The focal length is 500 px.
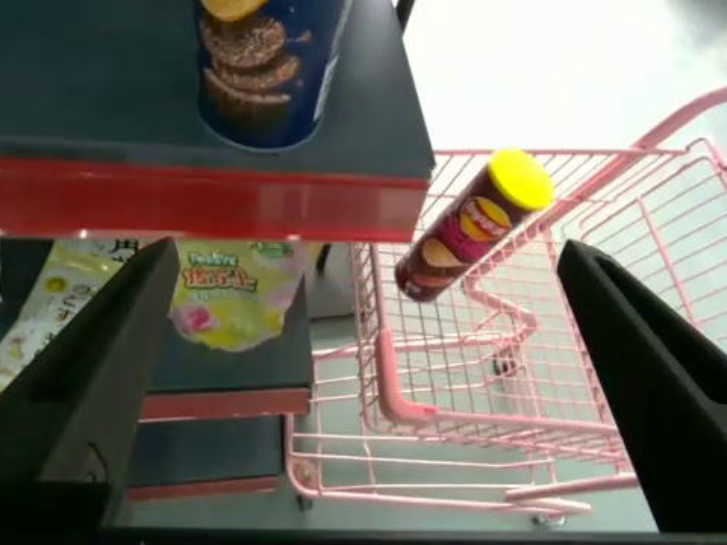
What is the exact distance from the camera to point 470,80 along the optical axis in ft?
6.380

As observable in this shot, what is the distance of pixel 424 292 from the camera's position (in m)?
0.592

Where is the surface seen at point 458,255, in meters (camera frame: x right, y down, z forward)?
(0.097, -0.018, 0.526)

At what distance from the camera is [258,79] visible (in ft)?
0.685

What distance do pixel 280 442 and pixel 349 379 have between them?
205 millimetres

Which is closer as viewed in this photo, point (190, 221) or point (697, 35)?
point (190, 221)

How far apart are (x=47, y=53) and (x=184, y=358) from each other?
41.7 cm

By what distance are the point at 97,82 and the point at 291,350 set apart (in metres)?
0.440

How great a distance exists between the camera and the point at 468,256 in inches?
20.57

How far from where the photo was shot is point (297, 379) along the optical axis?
0.621m

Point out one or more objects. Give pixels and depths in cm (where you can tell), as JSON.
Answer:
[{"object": "red-edged shelf", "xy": [71, 189], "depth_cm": 22.7}, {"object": "purple chip can", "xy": [471, 226], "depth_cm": 49.6}, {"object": "pink cart", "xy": [618, 153]}]

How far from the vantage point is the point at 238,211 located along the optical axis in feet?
0.832

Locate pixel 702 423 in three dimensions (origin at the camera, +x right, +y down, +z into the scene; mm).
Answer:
(51, 23, 79)

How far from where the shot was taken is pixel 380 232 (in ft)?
0.936

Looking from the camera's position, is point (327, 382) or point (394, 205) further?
point (327, 382)

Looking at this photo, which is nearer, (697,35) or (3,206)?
(3,206)

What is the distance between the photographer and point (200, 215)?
0.251m

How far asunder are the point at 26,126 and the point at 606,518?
1.410m
